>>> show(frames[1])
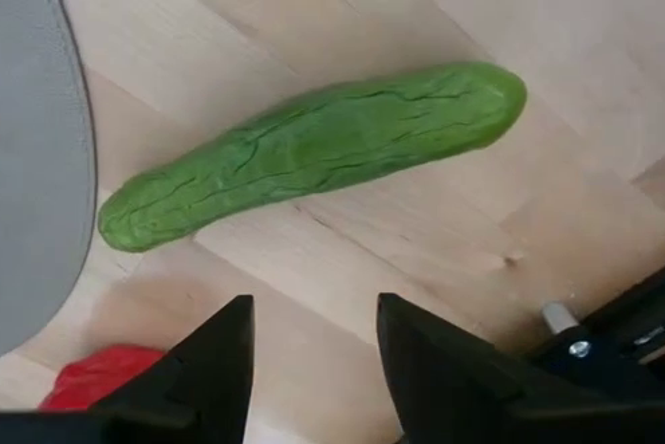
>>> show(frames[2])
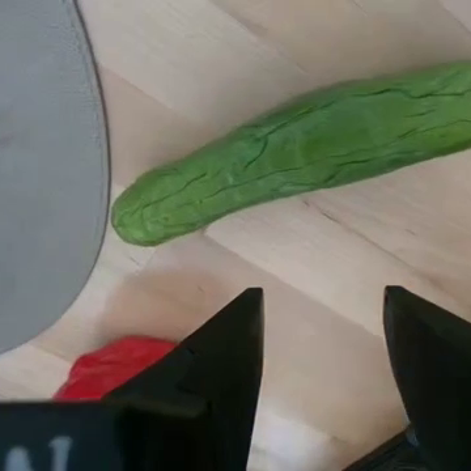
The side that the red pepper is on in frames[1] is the left.
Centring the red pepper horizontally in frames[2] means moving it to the right.
